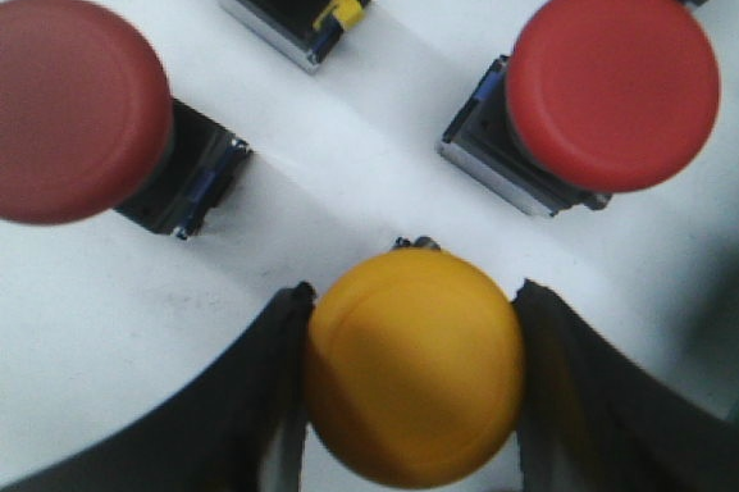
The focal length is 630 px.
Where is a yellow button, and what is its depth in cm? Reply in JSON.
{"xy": [414, 359], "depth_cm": 10.3}
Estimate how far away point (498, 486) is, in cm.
17.6
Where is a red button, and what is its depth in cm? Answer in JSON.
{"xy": [612, 80], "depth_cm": 11.0}
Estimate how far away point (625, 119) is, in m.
0.110
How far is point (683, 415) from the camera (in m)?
0.076
